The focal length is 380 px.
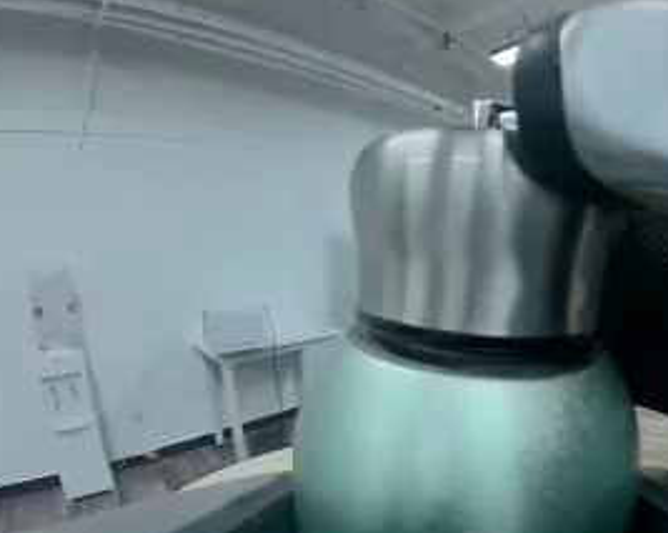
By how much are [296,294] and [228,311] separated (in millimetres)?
962

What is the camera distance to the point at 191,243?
2645 millimetres

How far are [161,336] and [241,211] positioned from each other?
39.84 inches

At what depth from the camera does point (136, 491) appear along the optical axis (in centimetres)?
205.1

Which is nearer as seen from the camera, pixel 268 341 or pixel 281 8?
pixel 268 341

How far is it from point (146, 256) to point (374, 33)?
269.6 cm

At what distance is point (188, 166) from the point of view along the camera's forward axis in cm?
263.3

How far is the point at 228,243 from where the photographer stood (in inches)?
109.98

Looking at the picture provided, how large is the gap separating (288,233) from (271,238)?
0.506ft

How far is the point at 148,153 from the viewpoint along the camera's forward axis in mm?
2488

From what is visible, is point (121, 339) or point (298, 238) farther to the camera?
point (298, 238)

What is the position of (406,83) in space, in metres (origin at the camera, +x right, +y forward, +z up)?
(0.542, 3.024, 1.558)

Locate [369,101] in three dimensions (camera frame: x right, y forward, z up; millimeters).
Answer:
(272, 3488, 1569)

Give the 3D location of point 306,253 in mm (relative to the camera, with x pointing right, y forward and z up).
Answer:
(-222, 3132, 101)

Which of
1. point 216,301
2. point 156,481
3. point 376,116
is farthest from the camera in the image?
point 376,116

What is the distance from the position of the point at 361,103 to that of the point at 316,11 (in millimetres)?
904

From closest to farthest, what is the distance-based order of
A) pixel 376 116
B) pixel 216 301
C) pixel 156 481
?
pixel 156 481 < pixel 216 301 < pixel 376 116

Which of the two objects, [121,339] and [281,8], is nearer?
[121,339]

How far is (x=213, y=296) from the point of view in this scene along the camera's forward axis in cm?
272.4

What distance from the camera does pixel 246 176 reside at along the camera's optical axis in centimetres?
286.5

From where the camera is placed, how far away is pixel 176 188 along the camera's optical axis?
8.494ft

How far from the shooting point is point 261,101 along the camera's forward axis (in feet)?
9.572

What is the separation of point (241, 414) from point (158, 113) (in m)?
2.143
